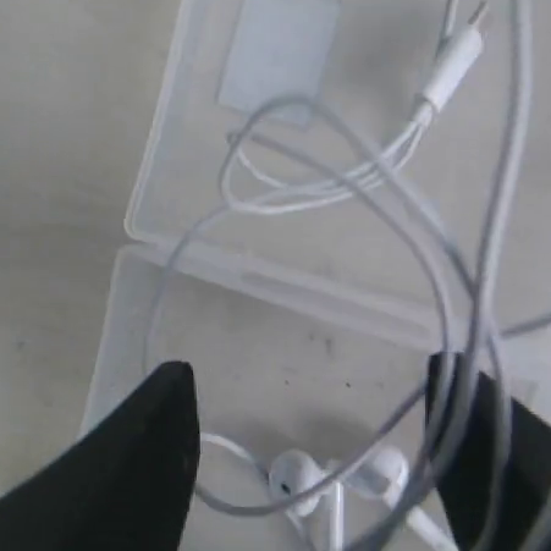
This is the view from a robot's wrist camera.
(1) Would the plug at (450,72) have to shift left in the image to move horizontally toward the white square sticker at (276,47)?
Solution: yes
(2) If the plug at (450,72) and the white square sticker at (276,47) traded places in a tray, with the white square sticker at (276,47) moving to where the plug at (450,72) is, which way in the image would the white square sticker at (276,47) move, left or right?
Solution: right
